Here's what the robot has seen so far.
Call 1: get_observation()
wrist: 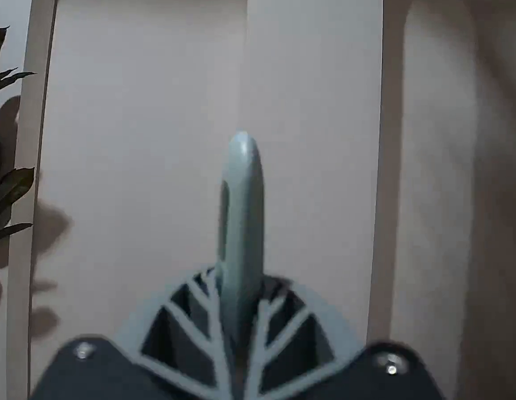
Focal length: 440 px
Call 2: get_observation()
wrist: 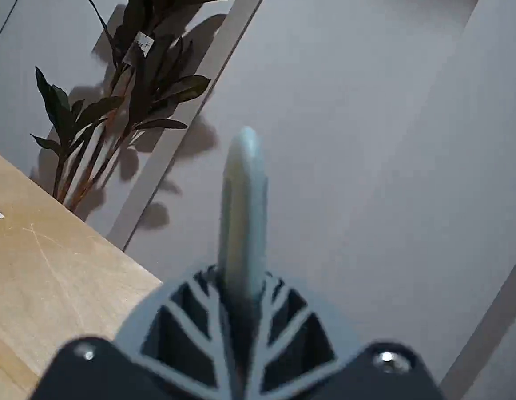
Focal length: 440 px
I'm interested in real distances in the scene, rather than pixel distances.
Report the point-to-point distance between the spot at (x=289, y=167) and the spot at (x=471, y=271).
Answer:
I'd say 0.74 m.
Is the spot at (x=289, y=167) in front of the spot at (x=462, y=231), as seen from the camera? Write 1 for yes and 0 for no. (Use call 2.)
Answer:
0
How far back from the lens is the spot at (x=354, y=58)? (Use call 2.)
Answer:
Somewhere near 1.66 m.
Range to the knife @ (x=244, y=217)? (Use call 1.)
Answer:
The camera is 0.10 m from the knife @ (x=244, y=217).
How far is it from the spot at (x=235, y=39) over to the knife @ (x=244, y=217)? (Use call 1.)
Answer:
Estimated: 1.69 m.
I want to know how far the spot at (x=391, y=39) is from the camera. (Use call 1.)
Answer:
It's about 1.71 m away.
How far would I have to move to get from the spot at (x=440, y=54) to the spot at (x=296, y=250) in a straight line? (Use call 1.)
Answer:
I get 1.01 m.
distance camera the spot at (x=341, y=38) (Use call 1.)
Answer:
About 1.50 m.
